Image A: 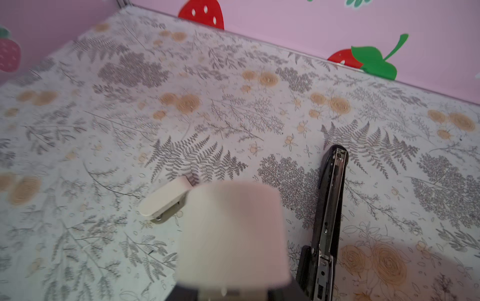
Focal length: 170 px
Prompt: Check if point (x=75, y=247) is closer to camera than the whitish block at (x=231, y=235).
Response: No

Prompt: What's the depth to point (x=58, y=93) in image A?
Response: 333mm

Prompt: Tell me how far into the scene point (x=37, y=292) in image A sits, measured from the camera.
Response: 188mm

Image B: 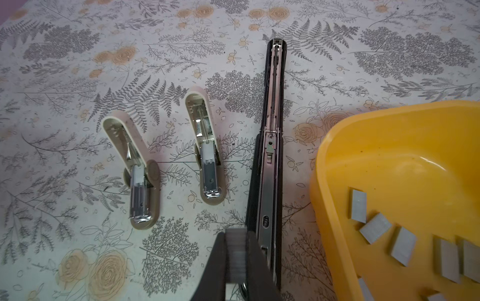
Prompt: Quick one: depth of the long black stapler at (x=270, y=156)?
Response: 168mm

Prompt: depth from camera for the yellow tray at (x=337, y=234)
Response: 101mm

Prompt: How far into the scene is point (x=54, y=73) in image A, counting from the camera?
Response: 361mm

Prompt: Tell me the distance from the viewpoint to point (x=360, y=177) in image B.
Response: 174mm

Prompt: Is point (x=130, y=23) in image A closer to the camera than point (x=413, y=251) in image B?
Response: No

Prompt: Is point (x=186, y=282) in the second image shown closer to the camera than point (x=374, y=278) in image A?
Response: Yes

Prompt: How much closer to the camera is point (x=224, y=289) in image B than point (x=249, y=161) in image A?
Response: 195mm

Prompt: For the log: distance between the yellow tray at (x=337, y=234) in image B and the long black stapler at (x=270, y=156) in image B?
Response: 83mm

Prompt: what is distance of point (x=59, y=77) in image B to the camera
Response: 293mm

